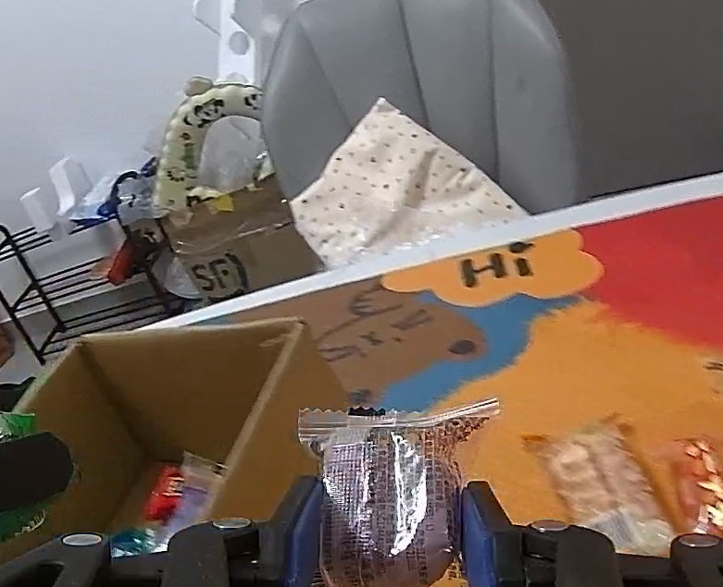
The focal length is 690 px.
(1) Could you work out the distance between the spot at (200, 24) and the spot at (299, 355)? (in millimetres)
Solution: approx 1776 millimetres
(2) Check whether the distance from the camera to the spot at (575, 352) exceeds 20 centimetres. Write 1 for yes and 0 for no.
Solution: 1
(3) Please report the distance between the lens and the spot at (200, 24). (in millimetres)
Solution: Depth: 1834 millimetres.
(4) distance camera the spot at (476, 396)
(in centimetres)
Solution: 39.1 centimetres or so.
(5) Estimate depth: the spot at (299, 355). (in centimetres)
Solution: 30.7 centimetres from the camera.
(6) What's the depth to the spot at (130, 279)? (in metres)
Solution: Depth: 2.066 metres.
